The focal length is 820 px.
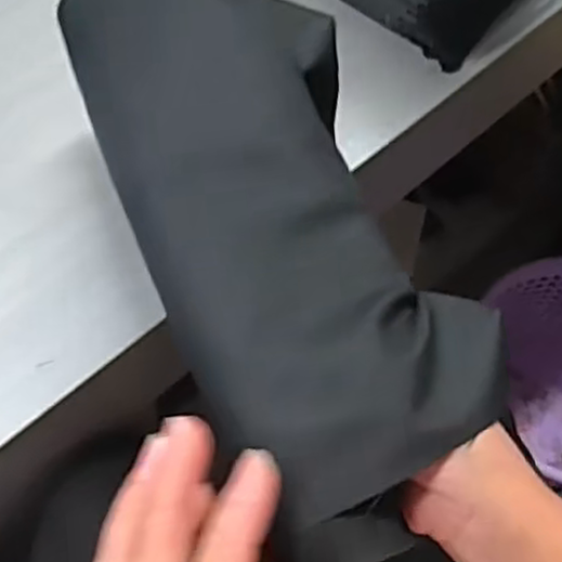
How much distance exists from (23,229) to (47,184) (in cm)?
3.2

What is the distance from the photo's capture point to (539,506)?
33.8 cm

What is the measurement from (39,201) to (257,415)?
238 mm

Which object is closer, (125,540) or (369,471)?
(125,540)

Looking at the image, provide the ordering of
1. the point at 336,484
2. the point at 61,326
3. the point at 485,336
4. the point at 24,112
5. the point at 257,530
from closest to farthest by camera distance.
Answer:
the point at 257,530 < the point at 336,484 < the point at 485,336 < the point at 61,326 < the point at 24,112

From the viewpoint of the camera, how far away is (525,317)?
106.8 cm

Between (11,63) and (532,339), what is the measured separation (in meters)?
0.798

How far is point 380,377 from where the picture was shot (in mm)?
333

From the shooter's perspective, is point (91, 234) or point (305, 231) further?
point (91, 234)

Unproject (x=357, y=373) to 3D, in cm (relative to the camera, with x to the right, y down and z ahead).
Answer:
(3.1, 3.8, 33.4)

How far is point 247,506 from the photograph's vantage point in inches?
9.97

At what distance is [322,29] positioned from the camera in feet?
1.402

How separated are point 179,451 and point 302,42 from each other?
0.244m

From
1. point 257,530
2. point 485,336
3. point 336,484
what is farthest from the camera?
point 485,336

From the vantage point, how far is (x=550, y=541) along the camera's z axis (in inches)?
13.24

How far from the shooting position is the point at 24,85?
522 millimetres

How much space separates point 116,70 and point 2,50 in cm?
17.2

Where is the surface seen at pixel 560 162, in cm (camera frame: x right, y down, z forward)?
(35.9, -15.1, 105.7)

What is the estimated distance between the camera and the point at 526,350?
1.117 metres

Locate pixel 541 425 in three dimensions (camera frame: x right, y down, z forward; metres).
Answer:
(0.381, 0.210, 1.191)

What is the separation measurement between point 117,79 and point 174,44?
32mm

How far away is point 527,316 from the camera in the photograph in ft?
3.501
